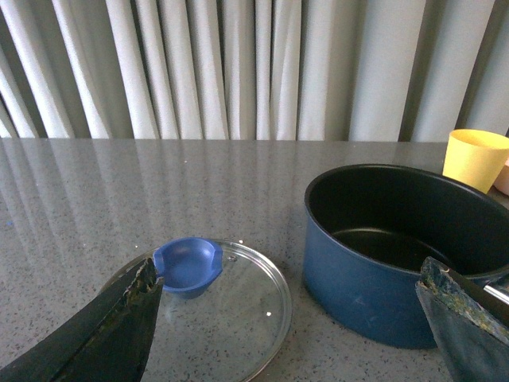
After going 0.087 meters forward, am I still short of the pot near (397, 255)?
Yep
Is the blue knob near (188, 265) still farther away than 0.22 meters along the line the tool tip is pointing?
Nope
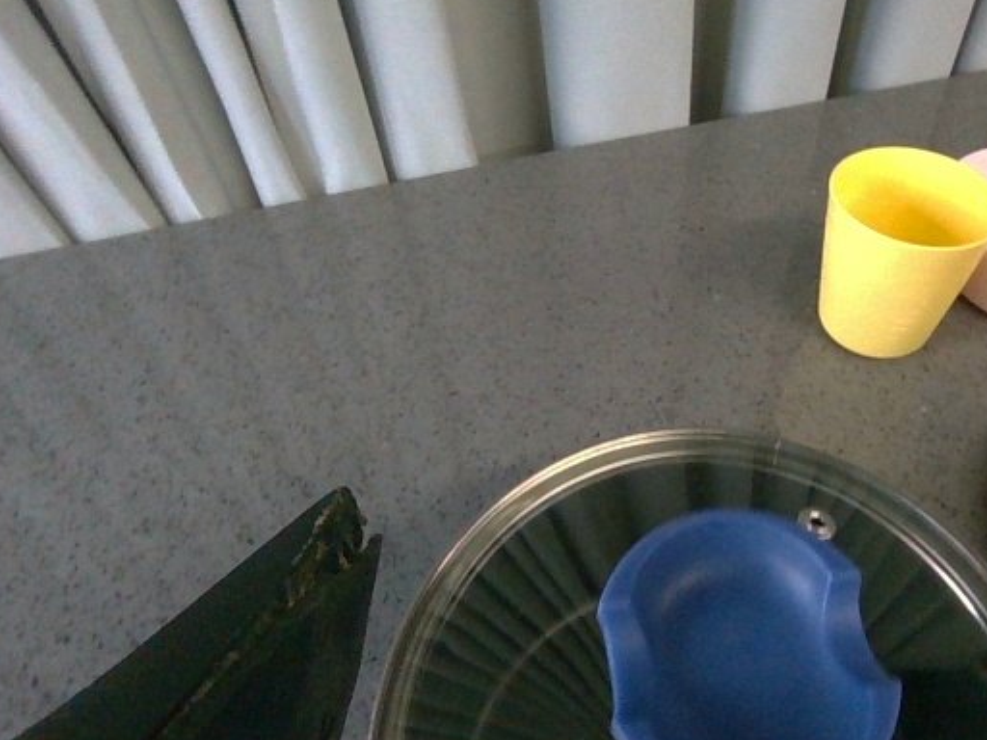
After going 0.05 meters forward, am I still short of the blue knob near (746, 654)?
Nope
